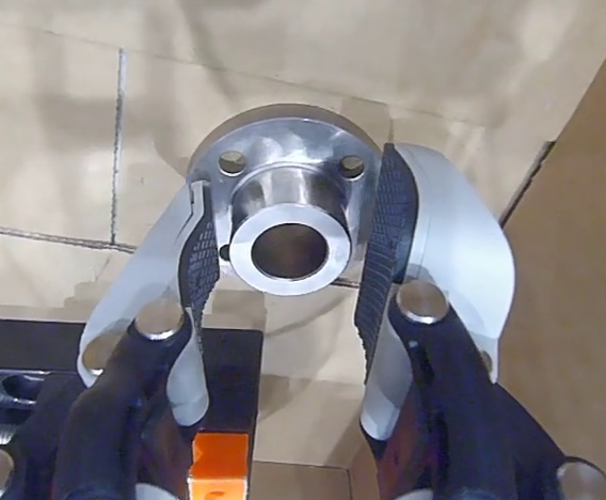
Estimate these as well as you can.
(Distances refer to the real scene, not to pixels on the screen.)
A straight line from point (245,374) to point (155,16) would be 125 mm long.
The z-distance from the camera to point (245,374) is 192 mm.
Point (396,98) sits 137 mm from the camera.
